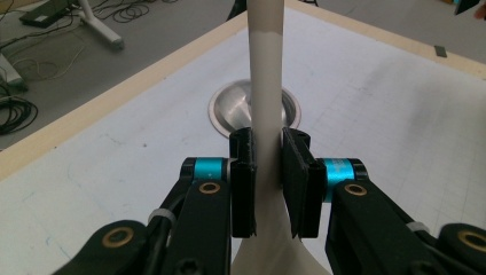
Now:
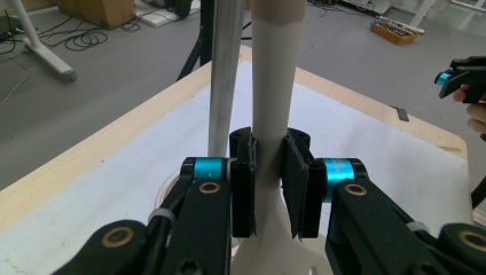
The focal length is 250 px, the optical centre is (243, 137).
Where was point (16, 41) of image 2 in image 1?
[73, 16]
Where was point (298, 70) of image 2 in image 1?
[334, 15]
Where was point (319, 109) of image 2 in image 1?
[353, 45]
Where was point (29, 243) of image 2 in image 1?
[119, 128]
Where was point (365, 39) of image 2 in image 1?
[412, 0]
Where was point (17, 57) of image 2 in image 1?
[75, 30]
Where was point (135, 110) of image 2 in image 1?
[187, 46]
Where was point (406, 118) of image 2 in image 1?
[444, 54]
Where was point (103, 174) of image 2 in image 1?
[166, 88]
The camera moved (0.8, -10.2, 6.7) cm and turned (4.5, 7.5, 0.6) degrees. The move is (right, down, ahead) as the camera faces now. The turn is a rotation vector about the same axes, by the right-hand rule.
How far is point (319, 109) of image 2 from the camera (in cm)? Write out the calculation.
Same point in image 1: (353, 45)
Lens distortion: small
With the camera's turn undone = (353, 45) rotated by (-4.5, -7.5, -0.6) degrees = (313, 69)
Disparity in y = 69 − 109 = -40 px
Pixels from centre = 69 − 137 = -68 px
Depth = (focal length × move down − pixels from centre × move ahead) / disparity = (250 × (-10.2) − (-68) × 6.7) / (-40) = (-2550 − (-455.6)) / (-40) = -2094.4 / (-40) = 52.4 cm
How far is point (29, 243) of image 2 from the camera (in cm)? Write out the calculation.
Same point in image 1: (119, 128)
Lens distortion: small
With the camera's turn undone = (119, 128) rotated by (-4.5, -7.5, -0.6) degrees = (75, 149)
Disparity in y = 149 − 243 = -94 px
Pixels from centre = 149 − 137 = 12 px
Depth = (focal length × move down − pixels from centre × move ahead) / disparity = (250 × (-10.2) − 12 × 6.7) / (-94) = (-2550 − 80.4) / (-94) = -2630.4 / (-94) = 28.0 cm
